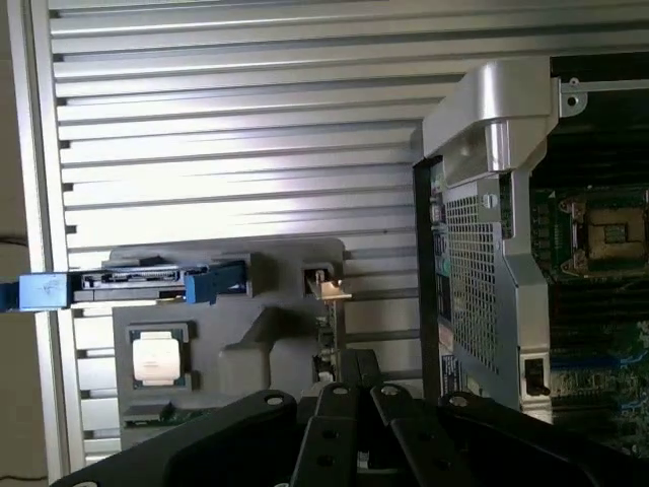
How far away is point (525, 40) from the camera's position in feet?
1.21

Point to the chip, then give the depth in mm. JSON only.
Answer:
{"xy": [157, 357], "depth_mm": 358}

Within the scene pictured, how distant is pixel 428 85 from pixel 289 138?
0.457 feet

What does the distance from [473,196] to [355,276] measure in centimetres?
15.0

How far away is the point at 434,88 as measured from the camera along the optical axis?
37.2 cm

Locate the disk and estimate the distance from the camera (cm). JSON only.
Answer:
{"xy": [133, 283], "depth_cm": 22.1}

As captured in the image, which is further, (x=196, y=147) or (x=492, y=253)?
(x=196, y=147)

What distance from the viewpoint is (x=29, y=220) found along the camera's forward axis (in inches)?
14.79

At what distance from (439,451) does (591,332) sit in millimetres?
365

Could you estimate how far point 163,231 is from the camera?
0.38 metres

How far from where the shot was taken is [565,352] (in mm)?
365

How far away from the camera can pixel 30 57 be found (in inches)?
14.77

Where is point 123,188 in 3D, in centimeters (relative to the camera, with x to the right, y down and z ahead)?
(-18.9, -5.6, 37.4)

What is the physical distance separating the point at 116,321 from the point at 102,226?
0.09m

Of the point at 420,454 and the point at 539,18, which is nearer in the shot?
the point at 420,454

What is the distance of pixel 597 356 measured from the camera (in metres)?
0.36

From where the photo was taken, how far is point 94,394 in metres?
0.38

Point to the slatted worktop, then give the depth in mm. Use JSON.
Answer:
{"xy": [255, 122], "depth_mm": 374}

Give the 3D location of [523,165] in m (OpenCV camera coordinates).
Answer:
(0.112, -0.046, 0.222)

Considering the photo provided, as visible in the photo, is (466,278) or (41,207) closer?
(466,278)
